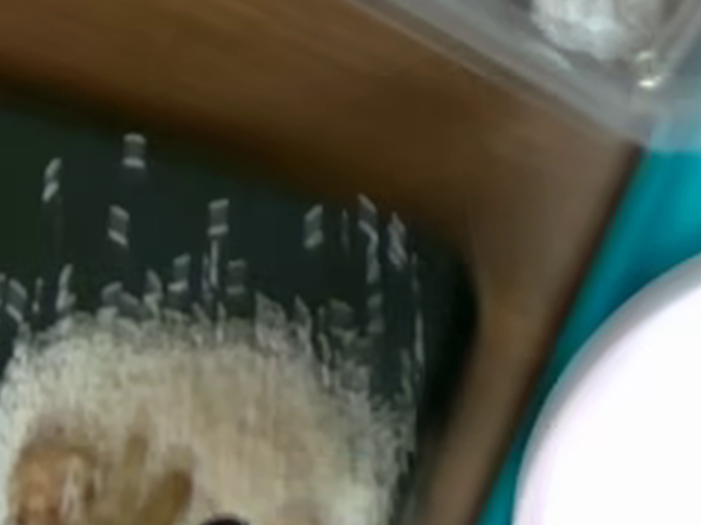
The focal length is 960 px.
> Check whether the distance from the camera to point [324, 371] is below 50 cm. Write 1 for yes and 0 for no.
1
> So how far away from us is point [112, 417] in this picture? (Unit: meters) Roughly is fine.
Approximately 0.30 m.
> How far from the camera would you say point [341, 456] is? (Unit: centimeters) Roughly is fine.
Maybe 29 cm.
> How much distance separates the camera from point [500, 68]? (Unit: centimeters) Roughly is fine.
Somewhere near 27 cm.
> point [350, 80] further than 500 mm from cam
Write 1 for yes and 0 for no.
0
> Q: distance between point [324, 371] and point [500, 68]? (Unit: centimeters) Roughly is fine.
Around 10 cm.
